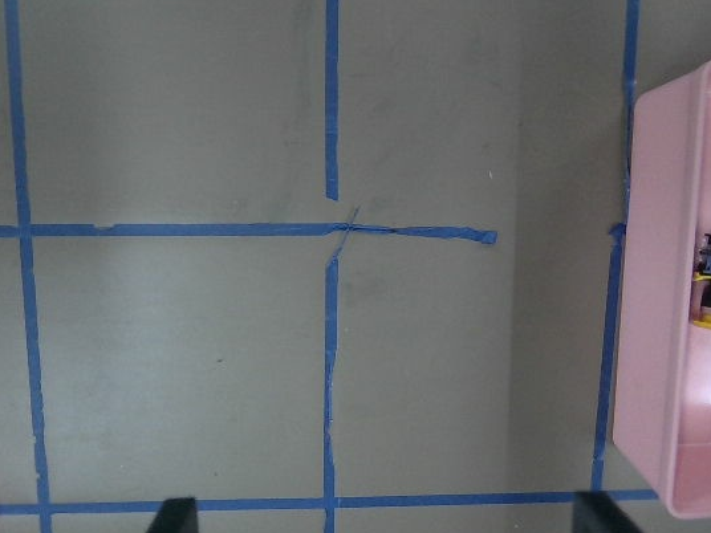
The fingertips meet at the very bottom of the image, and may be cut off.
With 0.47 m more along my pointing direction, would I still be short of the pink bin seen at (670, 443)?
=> No
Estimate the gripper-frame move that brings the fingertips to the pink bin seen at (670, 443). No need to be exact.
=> Right 0.22 m, down 0.08 m, forward 0.27 m
